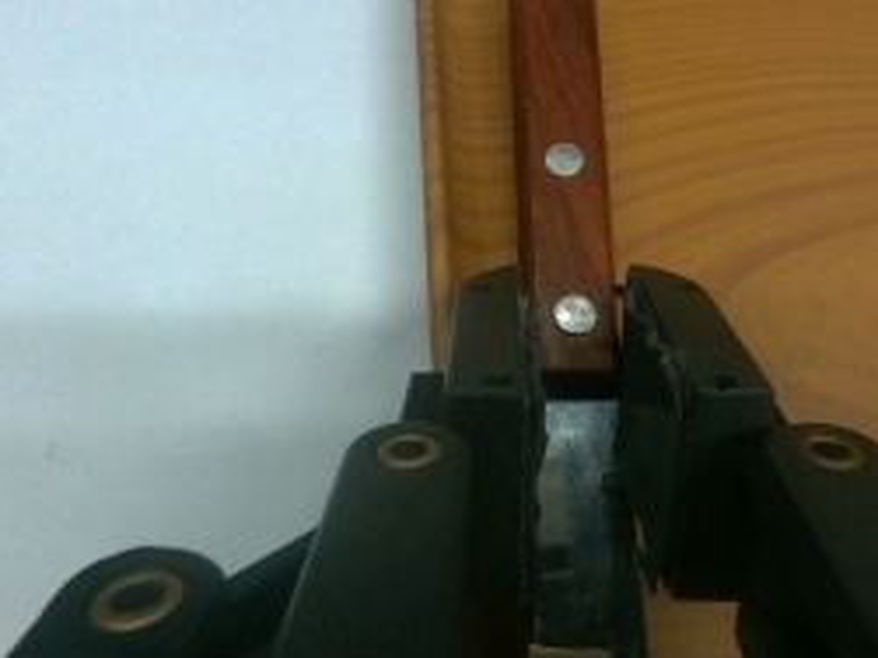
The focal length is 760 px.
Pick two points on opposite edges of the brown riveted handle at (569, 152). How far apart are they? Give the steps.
Physical size: about 1.2 cm
Edges: (516, 156), (604, 150)
Apparent size = sqrt((604 - 516)^2 + (156 - 150)^2) = 88 px
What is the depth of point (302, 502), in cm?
11.2
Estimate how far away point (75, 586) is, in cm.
5.8
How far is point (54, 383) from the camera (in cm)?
11.8
